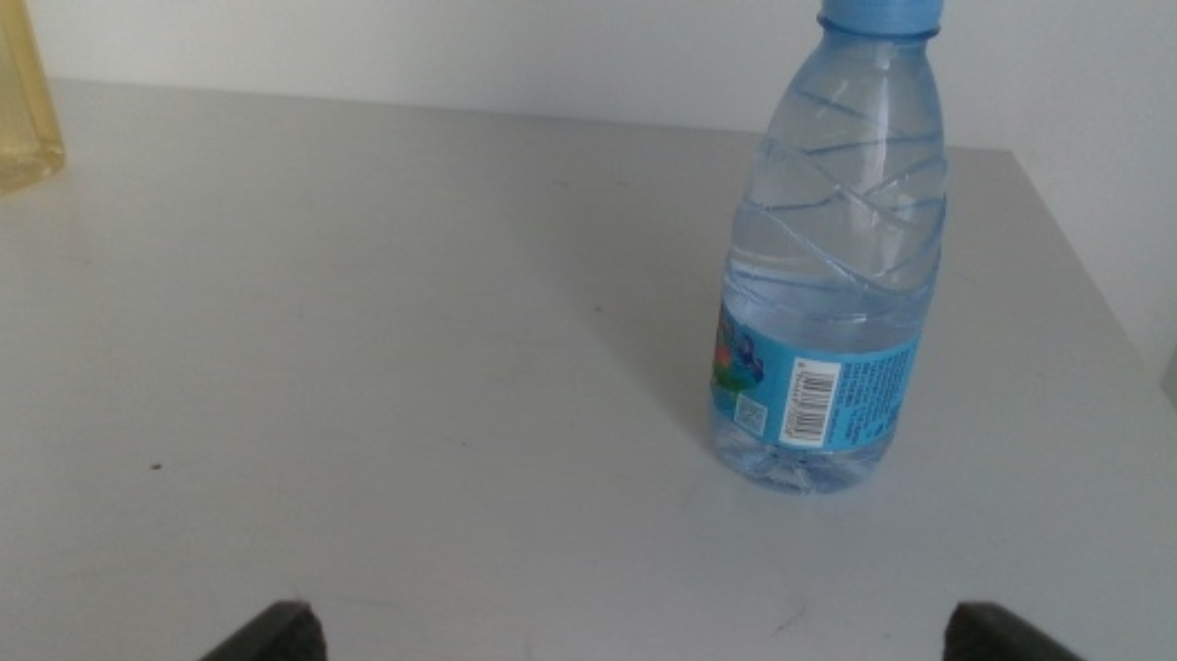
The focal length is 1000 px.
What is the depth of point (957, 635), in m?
0.111
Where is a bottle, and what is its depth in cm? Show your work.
Pixel: (835, 254)
Endpoints: (734, 220), (937, 260)
Size in the image = √((937 − 734)² + (260 − 220)²) = 207 px
Physical size ≈ 6.0 cm
Depth = focal length × physical size ÷ size in the image = 1000 × 6.0 ÷ 207 = 29.0 cm
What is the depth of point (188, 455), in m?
0.350
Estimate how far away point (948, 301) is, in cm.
45.9
